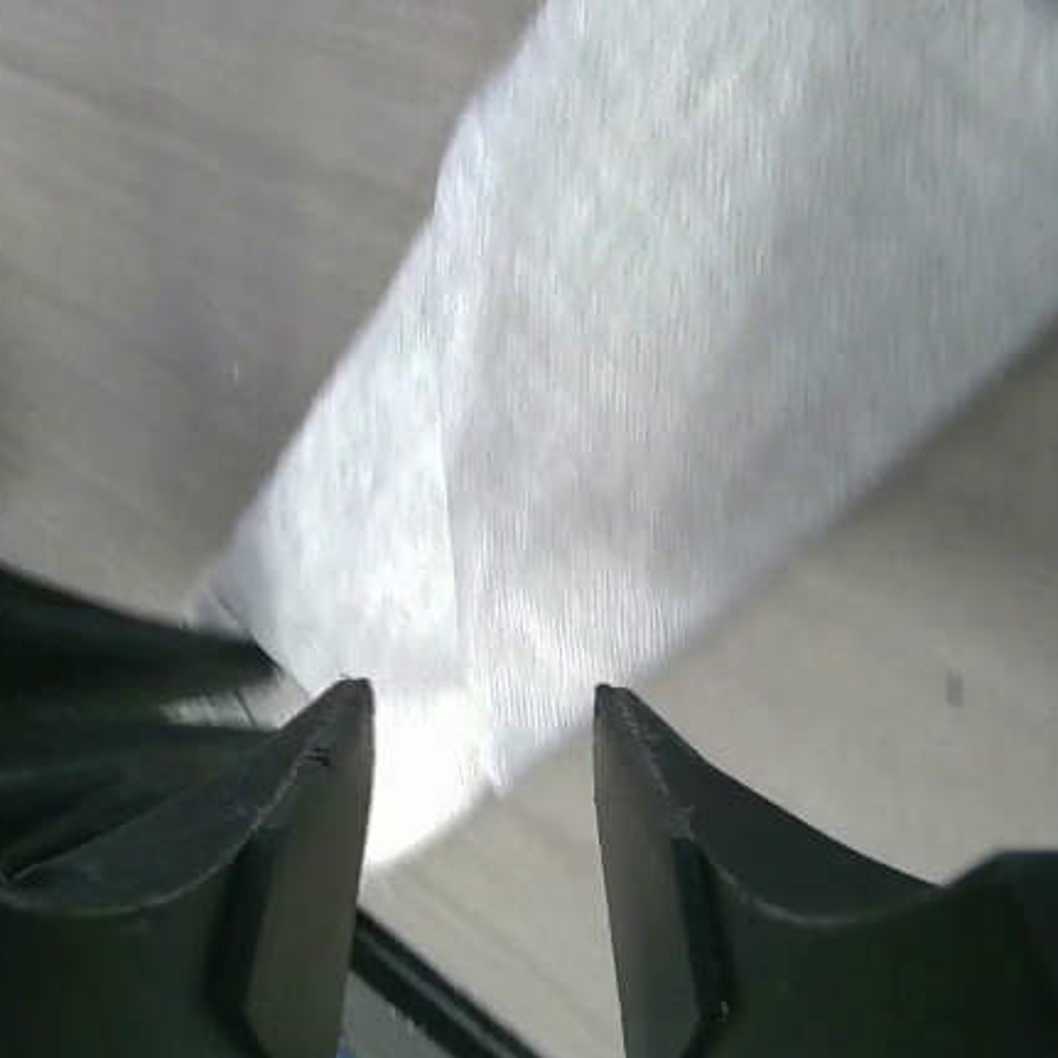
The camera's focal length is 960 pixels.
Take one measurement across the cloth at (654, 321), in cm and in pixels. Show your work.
Actual size: about 10.0 cm
Endpoints: (469, 111), (831, 521)
Size in pixels = sqrt((831 - 469)^2 + (521 - 111)^2) = 547 px
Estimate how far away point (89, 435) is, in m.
0.314
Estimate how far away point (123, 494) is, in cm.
31.7
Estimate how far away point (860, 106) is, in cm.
13.8
